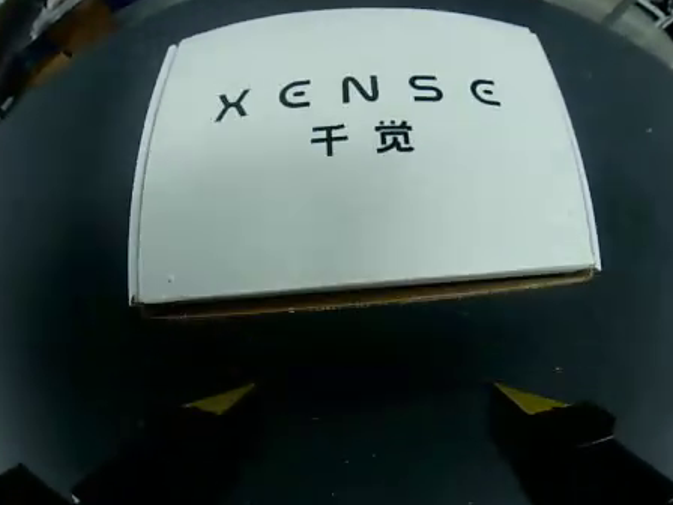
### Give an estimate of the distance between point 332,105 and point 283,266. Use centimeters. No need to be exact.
7 cm

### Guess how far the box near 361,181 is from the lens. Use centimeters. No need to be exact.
12 cm

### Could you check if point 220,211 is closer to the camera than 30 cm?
Yes

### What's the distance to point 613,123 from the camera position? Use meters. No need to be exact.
0.16 m

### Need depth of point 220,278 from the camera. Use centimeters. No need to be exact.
12 cm

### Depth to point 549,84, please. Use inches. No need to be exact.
5 in

